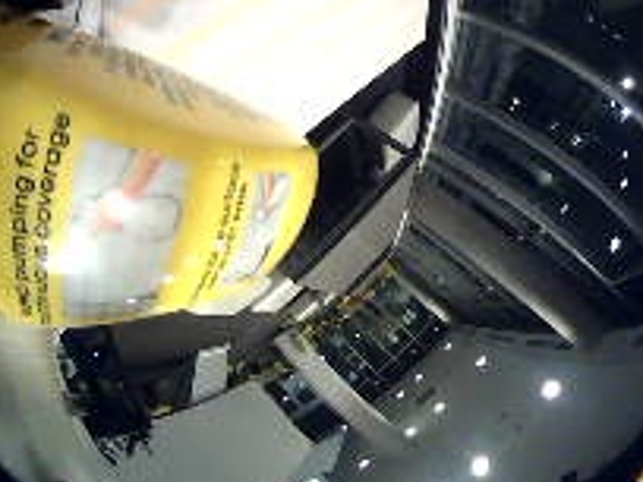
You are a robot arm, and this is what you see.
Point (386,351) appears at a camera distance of 486.8 cm.
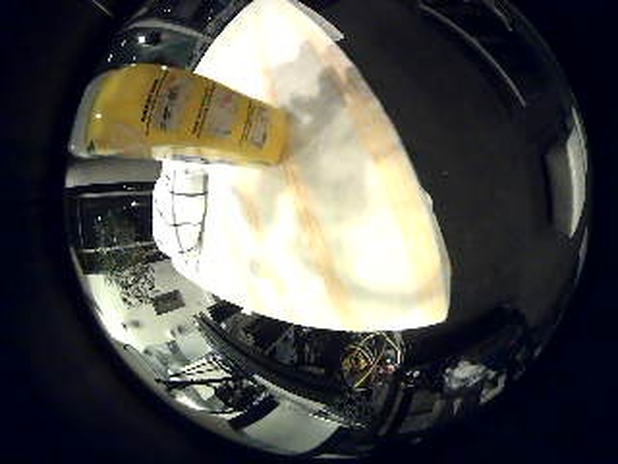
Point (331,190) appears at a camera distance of 10.1 cm.
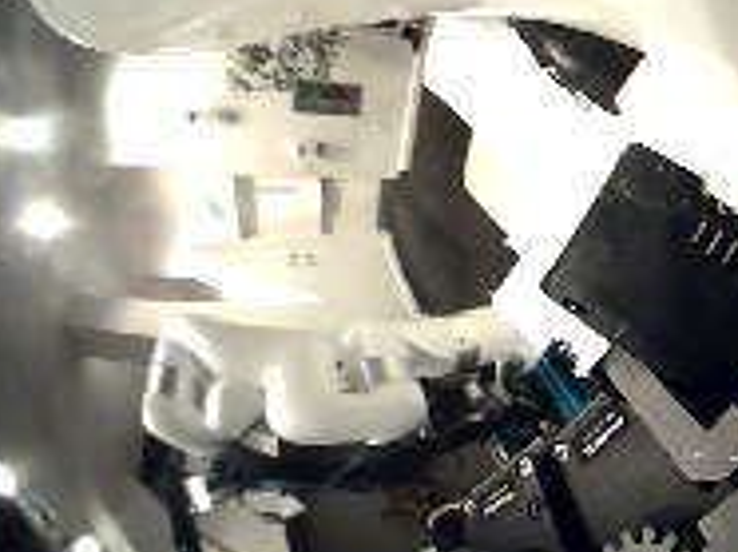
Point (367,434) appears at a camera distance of 37.7 cm.
